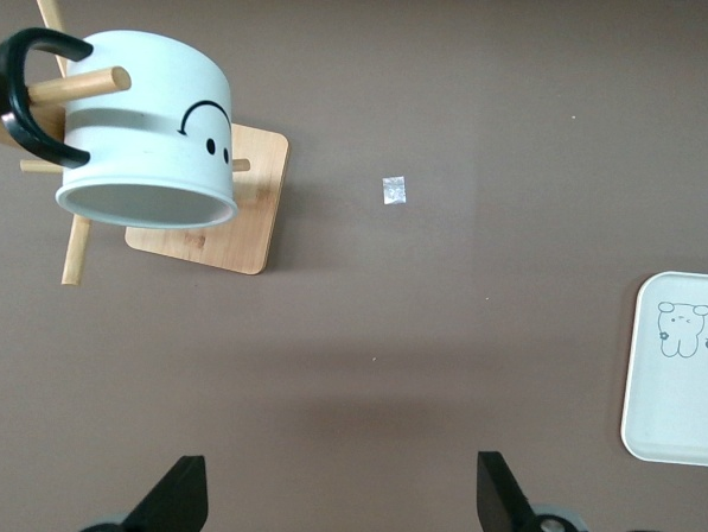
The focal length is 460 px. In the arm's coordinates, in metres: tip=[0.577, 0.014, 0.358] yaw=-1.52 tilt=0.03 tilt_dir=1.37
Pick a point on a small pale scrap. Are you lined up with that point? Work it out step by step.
Small pale scrap: pixel (395, 195)
Where the gripper would land: (373, 318)
Error right in the image ≈ 0.027 m
Error up in the image ≈ 0.140 m
Image right, in the arm's axes = (cos(yaw), sin(yaw)) = (cos(-1.52), sin(-1.52)) = (0.051, -0.999)
Image up, in the arm's axes = (-sin(yaw), cos(yaw)) = (0.999, 0.051)
Move = error right · image right + error up · image up = 0.027 · (0.051, -0.999) + 0.140 · (0.999, 0.051) = (0.141, -0.020) m
Goal = tip + move = (0.577, 0.014) + (0.141, -0.020) = (0.718, -0.006) m
Distance to move = √(0.141² + (-0.020)²) = 0.142 m
Lined up (within 0.02 m)? 0.142 ≥ 0.02, so no
